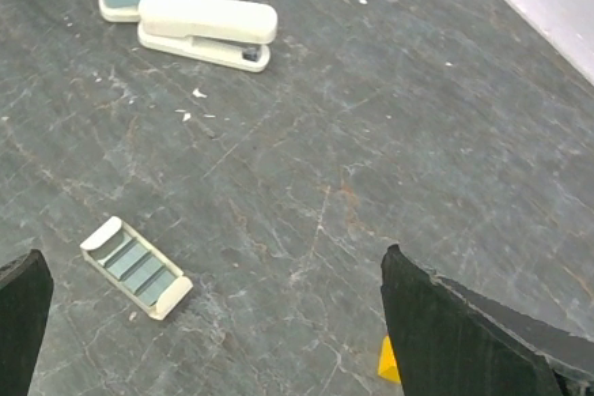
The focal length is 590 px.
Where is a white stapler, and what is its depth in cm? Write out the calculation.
Position in the image: (212, 29)
Edges: (140, 18), (272, 40)
Span in the image = √((272 - 140)² + (40 - 18)²) = 134 px
Real span ≈ 10.1 cm
Depth = focal length · real span / span in the image = 590 · 10.1 / 134 = 44.5 cm
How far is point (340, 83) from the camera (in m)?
0.482
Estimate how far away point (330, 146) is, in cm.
44.7
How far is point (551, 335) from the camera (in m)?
0.092
